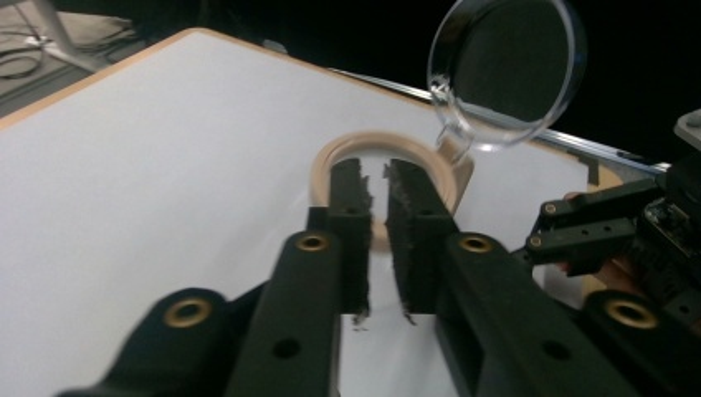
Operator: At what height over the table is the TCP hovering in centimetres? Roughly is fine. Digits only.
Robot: 15
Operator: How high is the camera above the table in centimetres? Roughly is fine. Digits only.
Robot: 23
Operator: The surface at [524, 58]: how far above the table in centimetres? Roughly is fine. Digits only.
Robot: 15
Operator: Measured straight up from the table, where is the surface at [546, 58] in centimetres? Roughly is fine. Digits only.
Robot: 16
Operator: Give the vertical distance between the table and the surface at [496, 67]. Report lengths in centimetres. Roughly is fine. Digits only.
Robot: 15
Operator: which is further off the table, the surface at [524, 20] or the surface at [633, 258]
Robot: surface at [524, 20]
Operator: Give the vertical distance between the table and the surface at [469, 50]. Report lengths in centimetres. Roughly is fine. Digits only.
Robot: 15
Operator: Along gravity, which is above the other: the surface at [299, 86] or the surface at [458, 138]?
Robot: surface at [458, 138]
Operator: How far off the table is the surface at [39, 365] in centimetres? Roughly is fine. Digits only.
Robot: 0
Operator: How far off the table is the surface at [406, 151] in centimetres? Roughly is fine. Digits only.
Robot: 9
